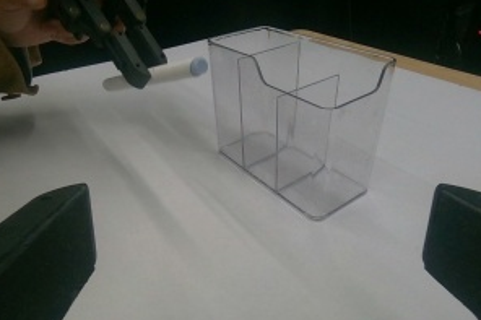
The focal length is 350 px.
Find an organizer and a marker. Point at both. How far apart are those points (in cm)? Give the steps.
Organizer: at (293, 73), depth ≈ 28.2 cm
Marker: at (186, 69), depth ≈ 26.7 cm
Offset across the image ≈ 8.4 cm
Depth offset = 28.2 - 26.7 = 1.5 cm
Straight-line distance = √(offset across the image² + depth offset²) = √(8.4² + 1.5²) = 8.5 cm
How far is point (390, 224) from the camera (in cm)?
24.0
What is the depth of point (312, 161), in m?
0.22
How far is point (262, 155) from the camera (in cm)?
27.0
